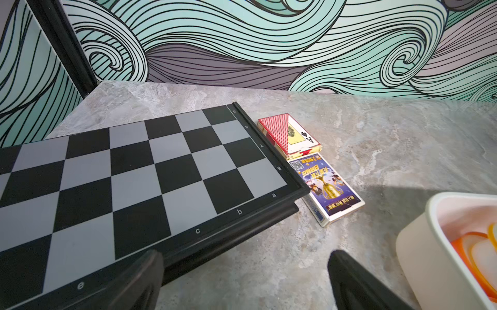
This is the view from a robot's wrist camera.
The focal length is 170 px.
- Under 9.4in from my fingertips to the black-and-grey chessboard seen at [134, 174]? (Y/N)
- Y
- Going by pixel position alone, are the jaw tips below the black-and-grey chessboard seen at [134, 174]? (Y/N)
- Y
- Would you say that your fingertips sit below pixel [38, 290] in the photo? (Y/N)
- N
